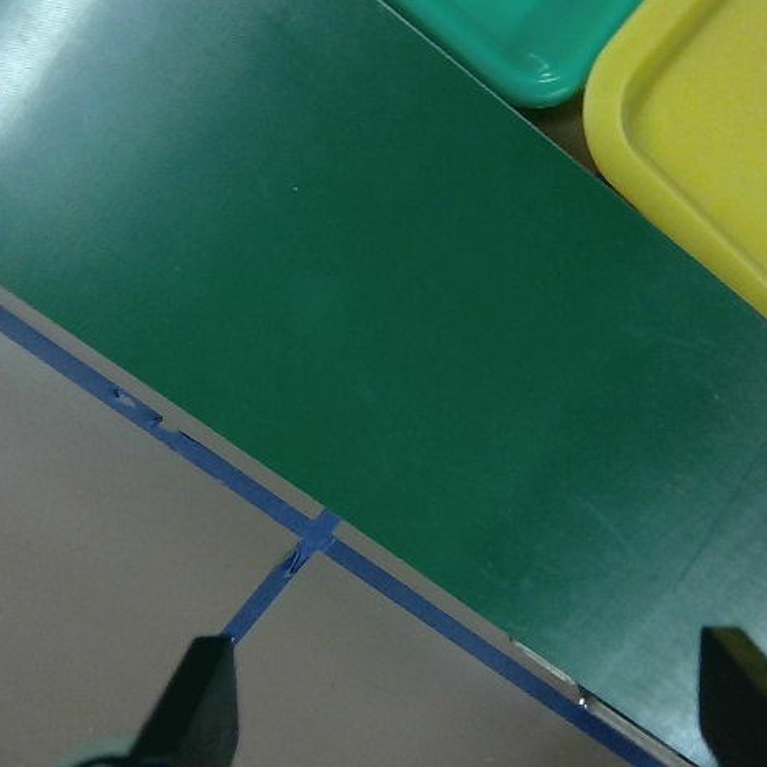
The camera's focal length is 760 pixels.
Can you confirm the yellow tray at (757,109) lies to the right of the end effector?
Answer: Yes.
How far forward, along the gripper's axis, is the yellow tray from the tips of the jaws (inches)? Roughly is fine. Say it as you would aloud.
Answer: Seven inches.
How much higher or lower than the tool line is the yellow tray, as seen by the wrist camera (inches)? Roughly is fine. Say it as you would aloud.
Answer: Up by six inches.
